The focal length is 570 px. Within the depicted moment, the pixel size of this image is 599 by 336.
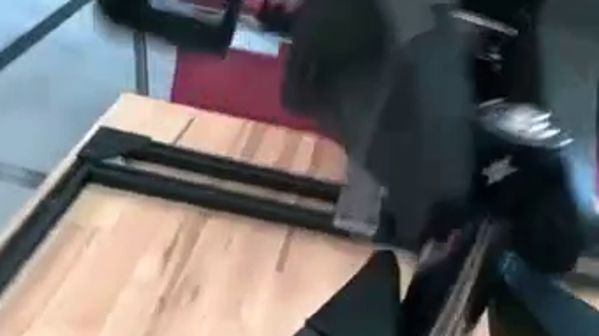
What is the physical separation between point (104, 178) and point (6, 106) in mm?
1371

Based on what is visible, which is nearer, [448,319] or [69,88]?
[448,319]

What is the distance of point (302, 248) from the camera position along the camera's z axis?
637 millimetres

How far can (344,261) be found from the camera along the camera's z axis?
2.069ft

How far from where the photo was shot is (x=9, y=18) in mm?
2248

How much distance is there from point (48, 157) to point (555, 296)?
179.5 cm

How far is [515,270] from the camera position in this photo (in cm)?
9.0

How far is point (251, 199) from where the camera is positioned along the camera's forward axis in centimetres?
67.1

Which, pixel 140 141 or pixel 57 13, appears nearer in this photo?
pixel 140 141

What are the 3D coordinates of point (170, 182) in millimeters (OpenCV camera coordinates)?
(-142, 16, 675)

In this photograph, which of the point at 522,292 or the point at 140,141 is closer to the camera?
the point at 522,292

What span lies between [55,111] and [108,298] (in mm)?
1453

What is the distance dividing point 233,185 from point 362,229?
0.521ft

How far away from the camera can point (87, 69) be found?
2072mm

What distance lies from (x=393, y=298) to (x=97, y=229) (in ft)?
1.907

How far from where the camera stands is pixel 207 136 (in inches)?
29.88

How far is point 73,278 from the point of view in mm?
573

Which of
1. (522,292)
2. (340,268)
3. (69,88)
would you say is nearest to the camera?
(522,292)

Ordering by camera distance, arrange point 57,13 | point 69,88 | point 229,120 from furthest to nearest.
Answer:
point 57,13 → point 69,88 → point 229,120

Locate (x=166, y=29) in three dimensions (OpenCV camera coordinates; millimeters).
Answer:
(-41, -44, 192)

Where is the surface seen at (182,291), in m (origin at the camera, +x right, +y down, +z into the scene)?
(-0.110, 0.120, 0.575)

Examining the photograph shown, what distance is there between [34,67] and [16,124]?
0.307 m

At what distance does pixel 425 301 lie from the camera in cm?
9.2
